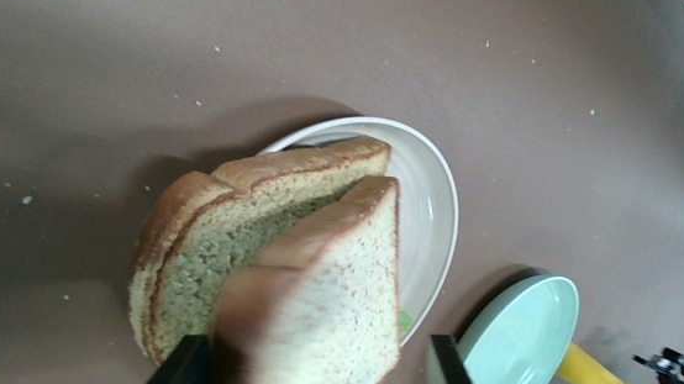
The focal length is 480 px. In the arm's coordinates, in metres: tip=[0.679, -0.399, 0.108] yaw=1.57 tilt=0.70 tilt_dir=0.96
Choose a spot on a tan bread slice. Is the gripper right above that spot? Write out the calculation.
Tan bread slice: pixel (308, 320)
Where the gripper would land: (318, 352)
Offset right in the image ≈ -0.003 m
Offset up in the image ≈ 0.017 m
Image right, in the arm's axes = (cos(yaw), sin(yaw)) = (cos(1.57), sin(1.57)) = (0.001, 1.000)
Image up, in the arm's axes = (-sin(yaw), cos(yaw)) = (-1.000, 0.001)
Move = offset right · image right + offset up · image up = -0.003 · (0.001, 1.000) + 0.017 · (-1.000, 0.001) = (-0.017, -0.003) m
Goal = tip + move = (0.679, -0.399) + (-0.017, -0.003) = (0.662, -0.402) m
Length of the move = √((-0.017)² + (-0.003)²) = 0.017 m
Lined up (within 0.02 m)? 0.017 < 0.02, so yes
